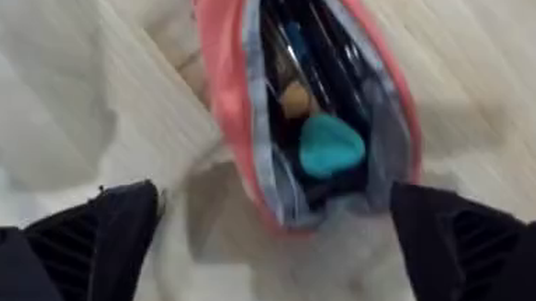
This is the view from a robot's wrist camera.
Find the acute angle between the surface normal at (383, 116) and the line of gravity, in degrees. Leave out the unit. 84
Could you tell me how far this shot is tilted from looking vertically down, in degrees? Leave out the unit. 5
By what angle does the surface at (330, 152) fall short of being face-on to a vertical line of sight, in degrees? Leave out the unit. 14
